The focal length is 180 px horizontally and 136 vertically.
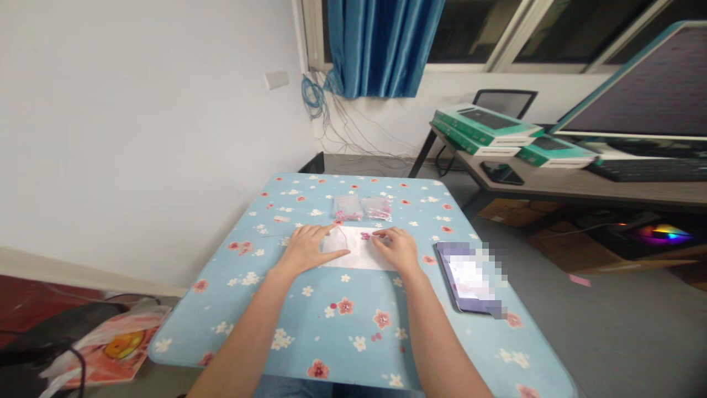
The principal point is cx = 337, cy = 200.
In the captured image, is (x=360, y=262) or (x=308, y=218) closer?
(x=360, y=262)

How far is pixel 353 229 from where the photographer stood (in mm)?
432

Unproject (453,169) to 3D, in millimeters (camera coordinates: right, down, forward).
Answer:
(1026, -362, 1556)

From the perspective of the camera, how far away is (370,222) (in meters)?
0.459

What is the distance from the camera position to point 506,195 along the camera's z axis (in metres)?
0.548

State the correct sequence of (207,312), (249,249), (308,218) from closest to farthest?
(207,312) → (249,249) → (308,218)

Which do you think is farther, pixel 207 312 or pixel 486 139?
pixel 486 139

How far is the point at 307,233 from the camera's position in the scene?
0.346 metres

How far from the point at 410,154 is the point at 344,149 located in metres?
0.794

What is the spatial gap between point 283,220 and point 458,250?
0.433m

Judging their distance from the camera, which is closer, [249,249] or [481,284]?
[481,284]

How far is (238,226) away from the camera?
1.496 feet

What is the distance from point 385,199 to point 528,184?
0.400 m

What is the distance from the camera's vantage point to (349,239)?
414 millimetres

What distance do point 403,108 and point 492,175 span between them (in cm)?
158.2

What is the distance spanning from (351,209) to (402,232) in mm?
150

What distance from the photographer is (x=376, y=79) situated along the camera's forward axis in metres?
1.409

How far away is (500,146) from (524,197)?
250 millimetres

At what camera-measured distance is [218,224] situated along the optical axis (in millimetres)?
678

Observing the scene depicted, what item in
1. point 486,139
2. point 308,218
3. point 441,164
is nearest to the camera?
point 308,218

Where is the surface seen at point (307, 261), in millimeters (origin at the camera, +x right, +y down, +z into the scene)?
(-54, 143, 312)

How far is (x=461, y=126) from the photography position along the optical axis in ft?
2.487

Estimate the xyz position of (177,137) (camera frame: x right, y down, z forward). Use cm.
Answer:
(-52.5, -27.6, 58.0)
